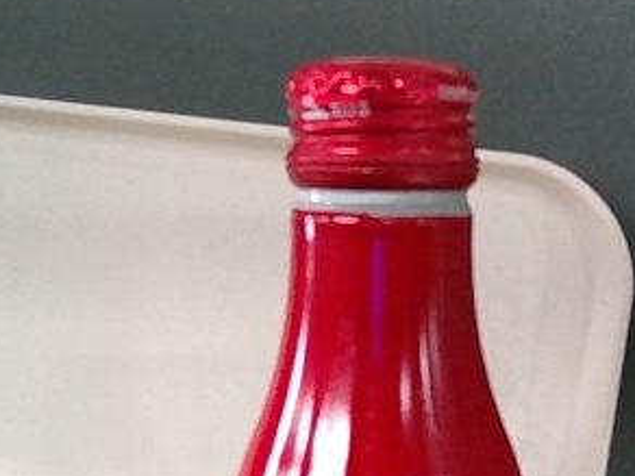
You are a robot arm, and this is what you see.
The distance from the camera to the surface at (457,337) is 11.8 centimeters.
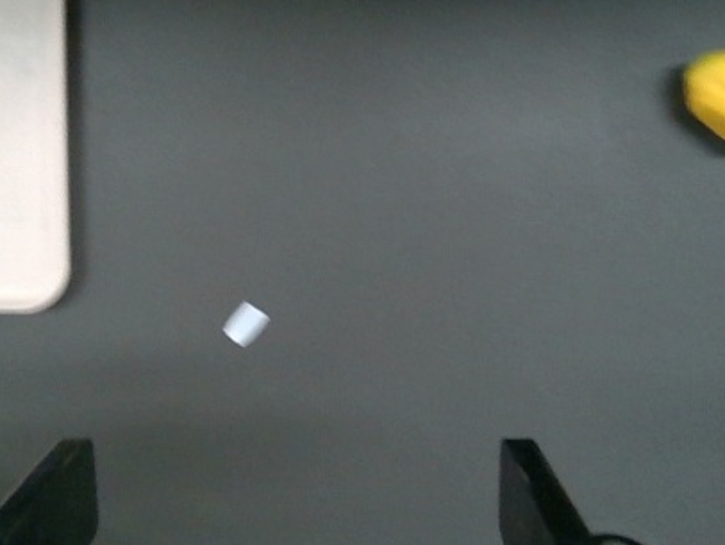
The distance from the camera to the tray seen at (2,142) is 48.4 centimeters.
